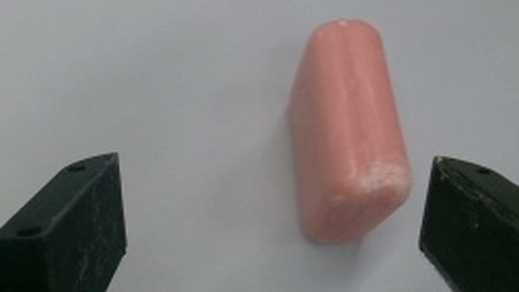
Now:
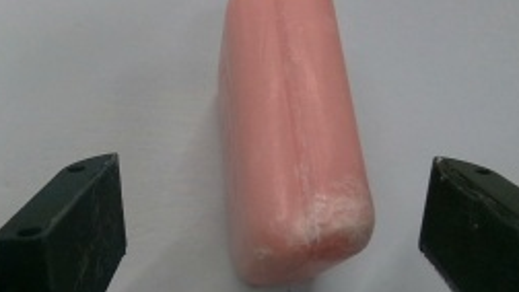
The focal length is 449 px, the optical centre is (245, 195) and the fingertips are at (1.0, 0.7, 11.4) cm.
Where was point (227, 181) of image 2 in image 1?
[299, 166]
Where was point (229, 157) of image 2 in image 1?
[304, 146]
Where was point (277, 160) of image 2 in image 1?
[348, 140]
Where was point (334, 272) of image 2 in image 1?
[377, 235]
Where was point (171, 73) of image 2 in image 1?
[251, 91]
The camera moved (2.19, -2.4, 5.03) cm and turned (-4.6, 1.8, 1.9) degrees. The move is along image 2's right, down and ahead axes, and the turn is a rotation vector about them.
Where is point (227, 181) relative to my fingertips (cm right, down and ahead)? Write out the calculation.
Same point in image 1: (299, 166)
Lens distortion: small
With the camera's turn undone = (299, 166) rotated by (4.6, -1.8, -1.9) degrees = (284, 128)
Disparity in x = 284 - 227 = 57 px
Pixels from centre = 284 - 245 = 39 px
Depth = (focal length * move right - pixels from centre * move ahead) / disparity = (449 * 2.19 - 39 * 5.03) / 57 = (983.31 - 196.17) / 57 = 787.14 / 57 = 13.8 cm
Right of the camera = (x - centre x) * depth / focal length = (227 - 245) * 13.8 / 449 = -0.6 cm
Down from the camera = (y - centre y) * depth / focal length = (181 - 195) * 13.8 / 449 = -0.4 cm
From the fingertips = (right, down, depth) - fingertips = (-0.6, -0.4, 13.8) - (1.0, 0.7, 11.4) = (-1.6, -1.1, 2.4) cm
Between the fingers? no
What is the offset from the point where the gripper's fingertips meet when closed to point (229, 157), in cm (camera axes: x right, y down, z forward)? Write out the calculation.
Same point in image 1: (304, 146)
Lens distortion: small
With the camera's turn undone = (304, 146) rotated by (4.6, -1.8, -1.9) degrees = (288, 108)
Disparity in x = 288 - 229 = 59 px
Pixels from centre = 288 - 245 = 43 px
Depth = (focal length * move right - pixels from centre * move ahead) / disparity = (449 * 2.19 - 43 * 5.03) / 59 = (983.31 - 216.29) / 59 = 767.02 / 59 = 13.0 cm
Right of the camera = (x - centre x) * depth / focal length = (229 - 245) * 13.0 / 449 = -0.5 cm
Down from the camera = (y - centre y) * depth / focal length = (157 - 195) * 13.0 / 449 = -1.1 cm
From the fingertips = (right, down, depth) - fingertips = (-0.5, -1.1, 13.0) - (1.0, 0.7, 11.4) = (-1.5, -1.8, 1.6) cm
Between the fingers? no
